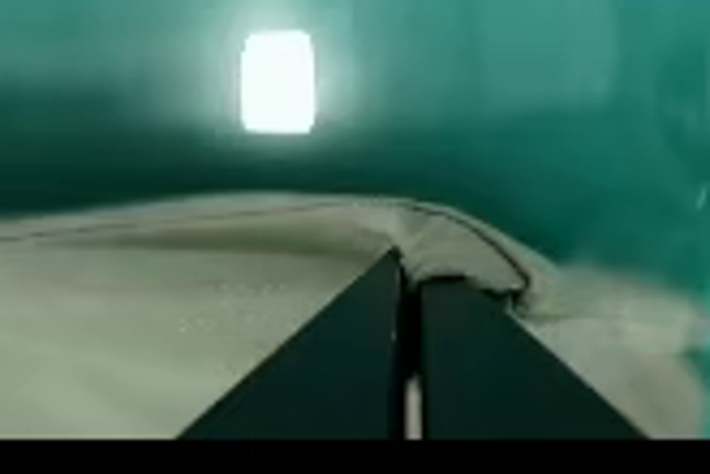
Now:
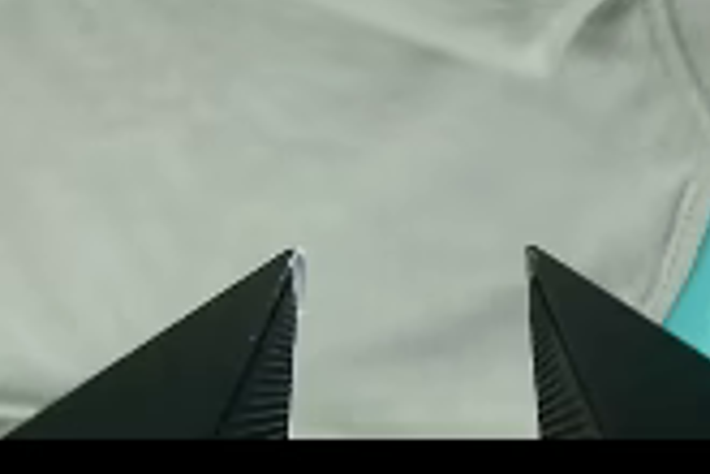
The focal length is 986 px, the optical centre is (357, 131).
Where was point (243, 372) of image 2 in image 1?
on the gripper
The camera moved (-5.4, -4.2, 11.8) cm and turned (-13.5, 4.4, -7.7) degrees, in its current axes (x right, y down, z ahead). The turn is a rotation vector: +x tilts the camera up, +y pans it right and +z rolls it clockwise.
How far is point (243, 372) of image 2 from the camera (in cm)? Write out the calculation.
In image 1: it moves with the camera, so can't triangulate
Depth by eye ≈ 13.0 cm
